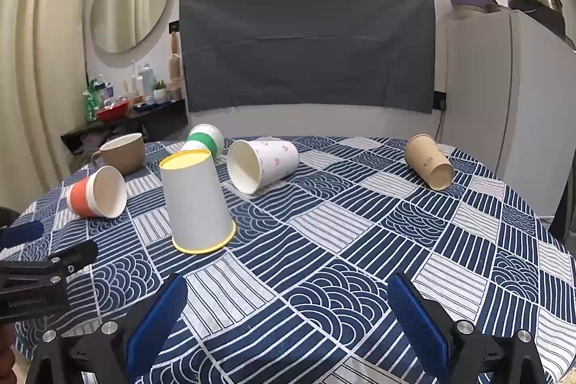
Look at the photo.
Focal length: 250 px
Operator: The white cup seen at (254, 163) stays where it is. Does the tan cup seen at (422, 154) need to be moved left or right to reach it?
Robot: left
Operator: Quick check: is the white cup seen at (254, 163) narrow enough for fingers that open to 0.03 m?
Robot: no
Operator: Which side of the tan cup seen at (422, 154) is the yellow-rimmed cup seen at (202, 225) on in the image, left or right?
Robot: left
Operator: Given that the white fridge seen at (488, 119) won't move, must the yellow-rimmed cup seen at (202, 225) go left or right to reach it?
Robot: right
Operator: So to get the white fridge seen at (488, 119) to the white cup seen at (254, 163), are we moving it closer to the camera or farther from the camera?
Robot: closer
Operator: Considering only the vertical axis of the image, is the yellow-rimmed cup seen at (202, 225) down or up from the tan cup seen at (422, 154)?
Robot: down
Operator: Down or up in the picture: which way must the white cup seen at (254, 163) go to end up at the yellow-rimmed cup seen at (202, 225)?
Robot: down
Operator: is the tan cup seen at (422, 154) closer to the camera than the yellow-rimmed cup seen at (202, 225) or farther? one word please
Robot: farther
